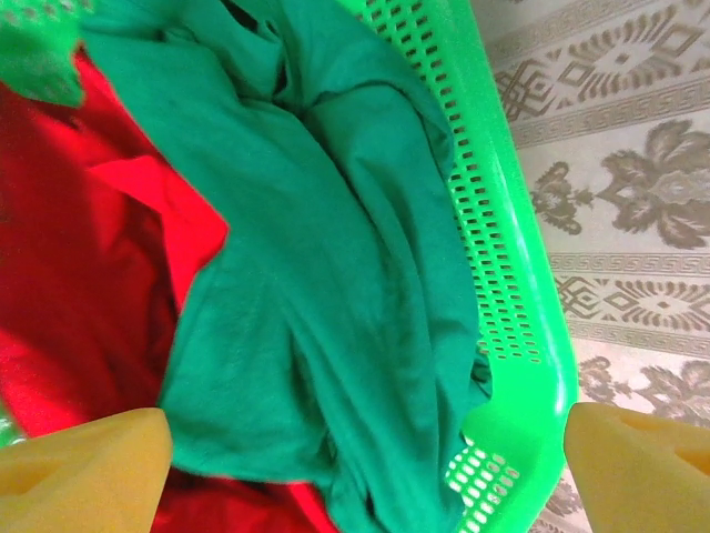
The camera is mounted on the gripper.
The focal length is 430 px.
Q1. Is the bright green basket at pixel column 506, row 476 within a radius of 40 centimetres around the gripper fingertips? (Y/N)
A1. Y

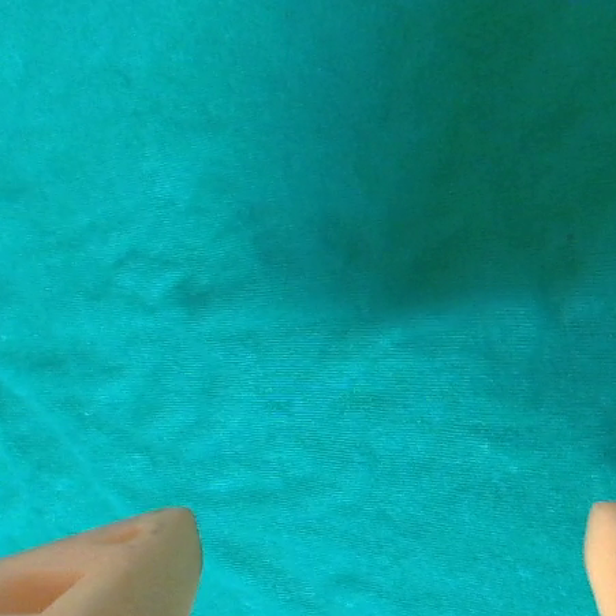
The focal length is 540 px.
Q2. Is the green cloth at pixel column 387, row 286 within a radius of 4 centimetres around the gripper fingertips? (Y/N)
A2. N

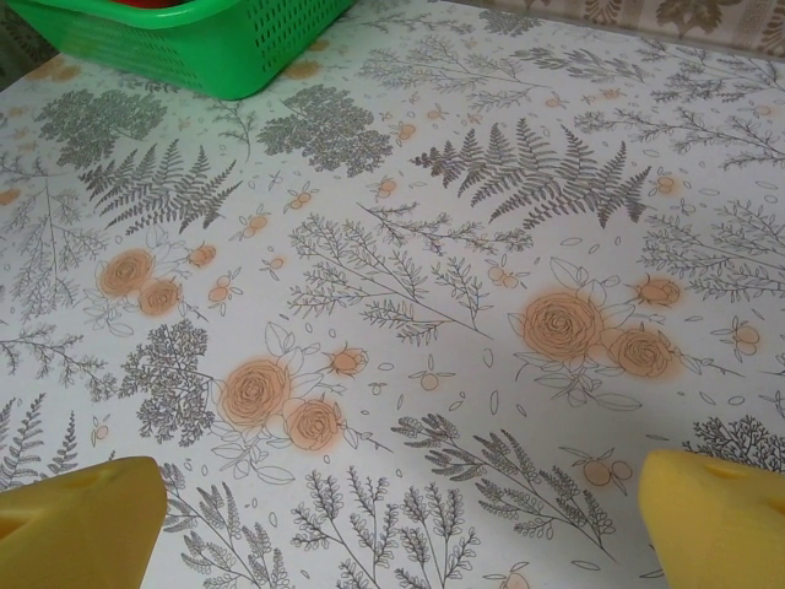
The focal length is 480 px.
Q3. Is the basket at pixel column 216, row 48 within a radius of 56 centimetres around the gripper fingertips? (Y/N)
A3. Y

